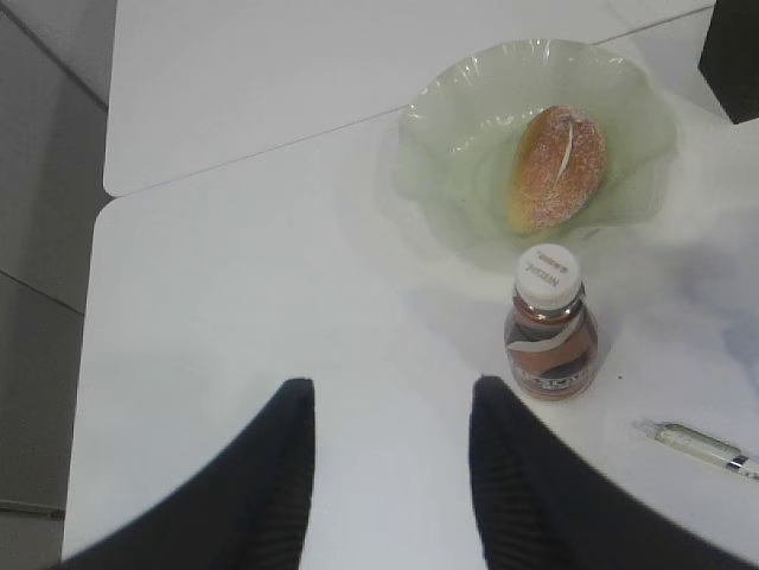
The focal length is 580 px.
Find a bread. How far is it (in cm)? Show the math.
Location: (560, 160)
Edges: (547, 226), (571, 106)
Apparent span = √((571 - 547)² + (226 - 106)²) = 122 px
Physical span ≈ 9.8 cm
Distance = focal length × physical span / apparent span = 580 × 9.8 / 122 = 46.6 cm
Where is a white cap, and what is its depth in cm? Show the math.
Location: (549, 282)
Edges: (549, 244), (549, 310)
Apparent span = 310 - 244 = 66 px
Physical span ≈ 3.4 cm
Distance = focal length × physical span / apparent span = 580 × 3.4 / 66 = 29.9 cm
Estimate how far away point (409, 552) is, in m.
0.404
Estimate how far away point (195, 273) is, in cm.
56.8
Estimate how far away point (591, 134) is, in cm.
45.4
